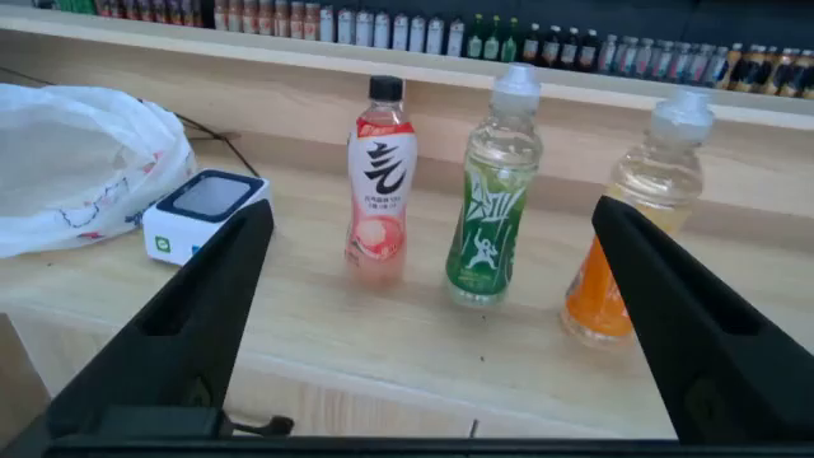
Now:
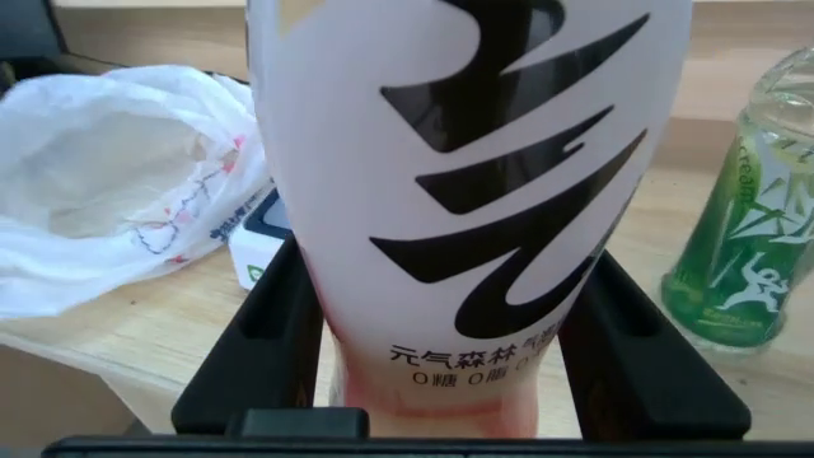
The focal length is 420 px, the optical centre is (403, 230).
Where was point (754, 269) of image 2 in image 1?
[479, 239]
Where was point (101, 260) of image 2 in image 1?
[25, 229]
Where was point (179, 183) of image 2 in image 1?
[99, 184]
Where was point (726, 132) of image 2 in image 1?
[535, 181]
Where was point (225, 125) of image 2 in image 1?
[148, 141]
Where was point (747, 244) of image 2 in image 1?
[473, 224]
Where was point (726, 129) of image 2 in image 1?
[536, 178]
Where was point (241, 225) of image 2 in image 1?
[153, 207]
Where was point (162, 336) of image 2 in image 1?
[73, 287]
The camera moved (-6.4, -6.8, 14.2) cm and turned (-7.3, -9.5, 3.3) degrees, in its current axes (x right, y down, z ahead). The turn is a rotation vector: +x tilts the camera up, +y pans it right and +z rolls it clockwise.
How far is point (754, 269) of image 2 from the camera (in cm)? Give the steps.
Match in image 1: (479, 239)
Lens distortion: small
Corrected for the turn = (479, 239) rotated by (7.3, 9.5, -3.3) degrees = (553, 178)
Disparity in x = 553 - 754 = -201 px
Pixels from centre = 553 - 403 = 150 px
Depth = (focal length * move right - pixels from centre * move ahead) / disparity = (420 * (-6.4) - 150 * 14.2) / (-201) = (-2688 - 2130) / (-201) = -4818 / (-201) = 24.0 cm
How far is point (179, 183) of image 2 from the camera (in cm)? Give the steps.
Match in image 1: (99, 184)
Lens distortion: small
Corrected for the turn = (99, 184) rotated by (7.3, 9.5, -3.3) degrees = (187, 150)
Disparity in y = 150 - 183 = -33 px
Pixels from centre = 150 - 230 = -80 px
Depth = (focal length * move down - pixels from centre * move ahead) / disparity = (420 * (-6.8) - (-80) * 14.2) / (-33) = (-2856 - (-1136)) / (-33) = -1720 / (-33) = 52.1 cm
